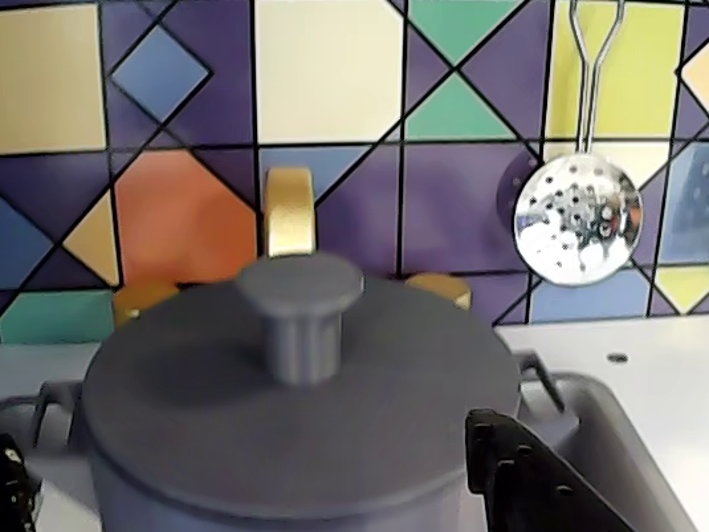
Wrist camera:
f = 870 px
The surface at [420, 137] sits 32.4 cm from the camera.
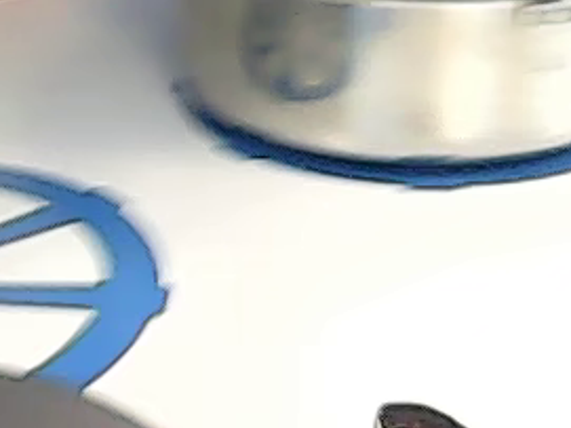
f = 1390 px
The surface at [336, 386] sits 17.6 cm from the camera.
